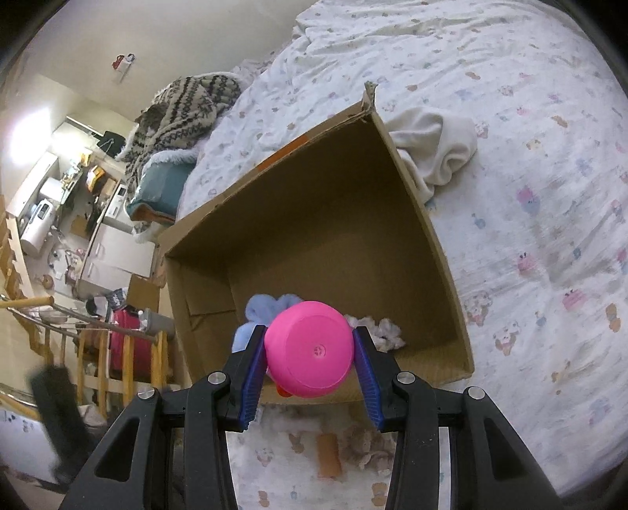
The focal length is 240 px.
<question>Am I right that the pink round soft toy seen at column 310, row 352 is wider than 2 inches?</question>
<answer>no</answer>
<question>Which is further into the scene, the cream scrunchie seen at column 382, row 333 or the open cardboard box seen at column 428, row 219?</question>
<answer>cream scrunchie</answer>
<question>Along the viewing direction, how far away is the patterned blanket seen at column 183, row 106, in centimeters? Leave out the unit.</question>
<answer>62.9</answer>
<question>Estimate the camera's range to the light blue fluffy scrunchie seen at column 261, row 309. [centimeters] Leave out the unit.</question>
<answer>24.6</answer>
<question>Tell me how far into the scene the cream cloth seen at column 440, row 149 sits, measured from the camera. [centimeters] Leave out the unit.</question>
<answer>19.6</answer>
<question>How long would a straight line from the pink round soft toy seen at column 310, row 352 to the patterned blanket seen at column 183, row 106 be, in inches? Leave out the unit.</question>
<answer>37.3</answer>
